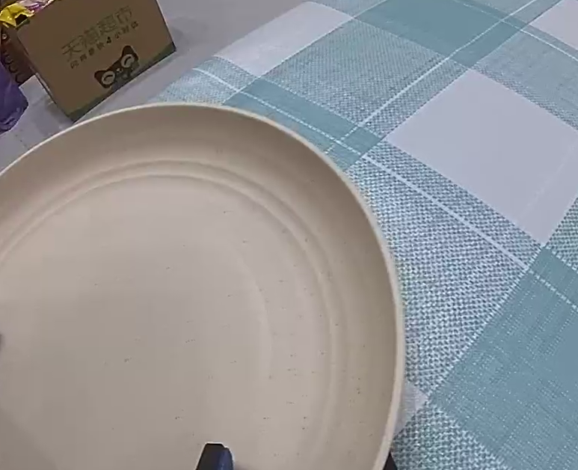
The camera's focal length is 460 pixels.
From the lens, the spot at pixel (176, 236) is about 161 mm away.
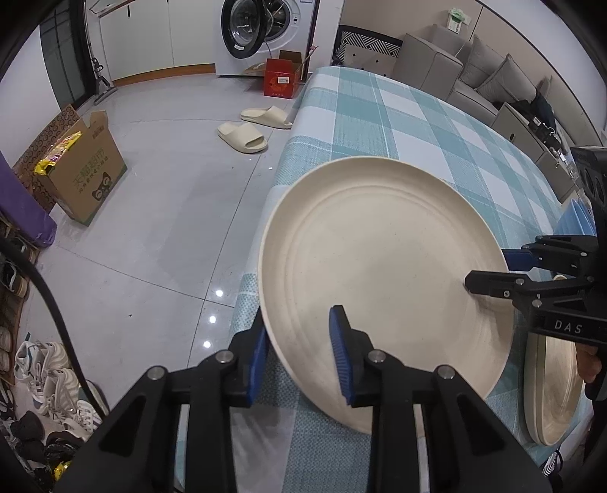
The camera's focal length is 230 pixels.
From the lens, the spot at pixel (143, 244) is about 608 mm away.
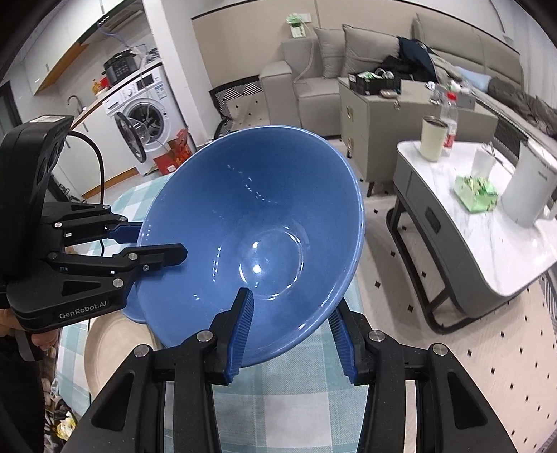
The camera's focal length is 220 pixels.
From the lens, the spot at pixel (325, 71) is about 1374 mm away.
